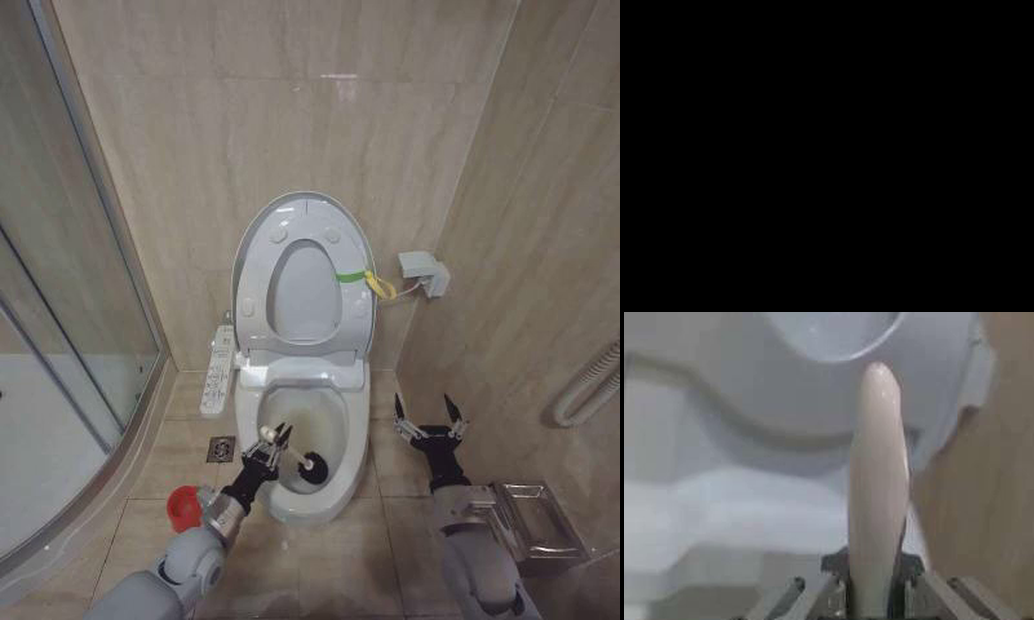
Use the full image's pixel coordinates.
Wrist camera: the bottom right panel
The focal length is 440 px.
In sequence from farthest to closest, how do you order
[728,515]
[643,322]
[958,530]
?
[958,530]
[728,515]
[643,322]

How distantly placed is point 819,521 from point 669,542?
0.16 m

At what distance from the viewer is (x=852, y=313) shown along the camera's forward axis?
0.50 meters

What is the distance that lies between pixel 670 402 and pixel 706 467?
0.06m

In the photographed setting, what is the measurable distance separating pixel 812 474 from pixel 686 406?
5.90 inches

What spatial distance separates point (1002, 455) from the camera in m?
0.79

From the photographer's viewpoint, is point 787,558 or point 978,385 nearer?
point 787,558

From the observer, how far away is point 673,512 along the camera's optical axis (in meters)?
0.41

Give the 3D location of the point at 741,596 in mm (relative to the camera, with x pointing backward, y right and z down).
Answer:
(-445, -86, 97)

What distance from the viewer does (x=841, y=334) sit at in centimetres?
49.3

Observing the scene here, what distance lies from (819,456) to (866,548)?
0.33 metres

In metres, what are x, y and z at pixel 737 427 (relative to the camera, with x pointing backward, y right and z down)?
(-0.443, -0.091, -0.030)

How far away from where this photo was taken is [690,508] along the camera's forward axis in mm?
417

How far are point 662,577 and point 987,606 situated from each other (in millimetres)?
312

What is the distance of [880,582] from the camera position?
164mm

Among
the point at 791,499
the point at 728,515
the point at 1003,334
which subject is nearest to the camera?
the point at 728,515

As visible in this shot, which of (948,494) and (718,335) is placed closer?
(718,335)

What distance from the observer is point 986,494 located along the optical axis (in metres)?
0.81

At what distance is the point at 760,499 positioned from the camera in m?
0.46

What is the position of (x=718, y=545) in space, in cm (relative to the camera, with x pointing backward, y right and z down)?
(-41.8, -10.2, 5.5)

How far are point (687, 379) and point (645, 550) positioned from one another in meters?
0.12

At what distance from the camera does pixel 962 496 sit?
86.5cm

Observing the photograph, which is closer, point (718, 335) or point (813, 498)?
point (718, 335)
